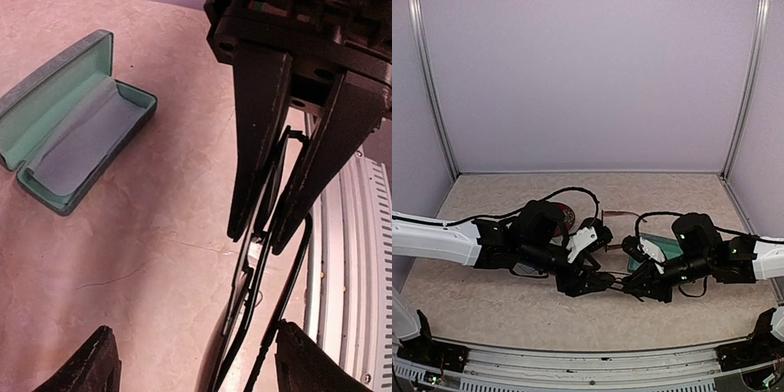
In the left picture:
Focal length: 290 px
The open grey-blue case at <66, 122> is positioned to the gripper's left.
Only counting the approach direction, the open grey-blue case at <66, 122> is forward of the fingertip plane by 197 millimeters.
